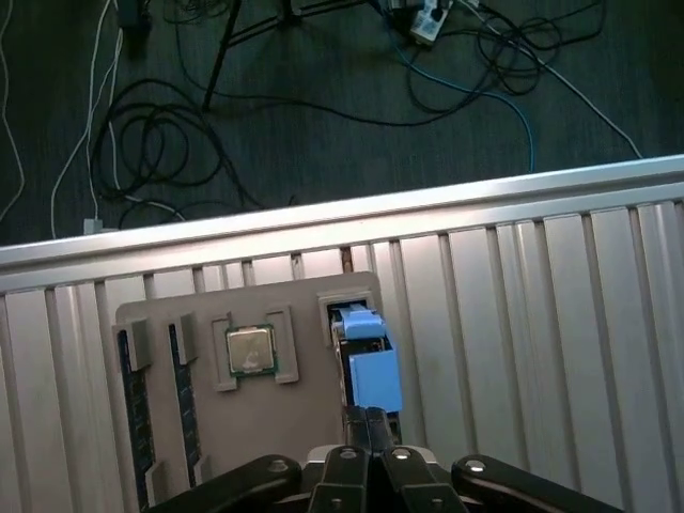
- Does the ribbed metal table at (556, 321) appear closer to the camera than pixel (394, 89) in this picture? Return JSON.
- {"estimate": true}
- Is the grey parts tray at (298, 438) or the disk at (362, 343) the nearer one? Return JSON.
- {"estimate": "disk"}
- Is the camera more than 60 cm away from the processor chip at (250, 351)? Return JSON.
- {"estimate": false}
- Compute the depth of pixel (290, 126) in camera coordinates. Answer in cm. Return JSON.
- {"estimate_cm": 119.2}
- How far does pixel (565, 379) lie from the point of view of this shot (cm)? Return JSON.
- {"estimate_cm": 34.3}
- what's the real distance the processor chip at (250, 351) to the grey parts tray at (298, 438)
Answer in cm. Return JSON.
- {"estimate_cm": 8.0}
